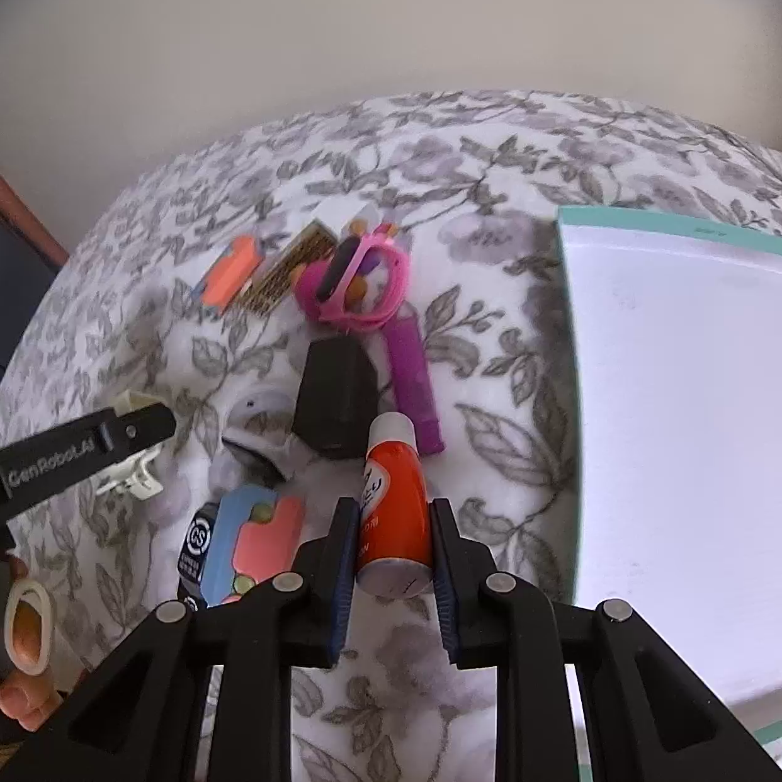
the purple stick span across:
2.0 centimetres
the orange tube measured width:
1.9 centimetres
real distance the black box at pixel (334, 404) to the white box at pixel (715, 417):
19.5 centimetres
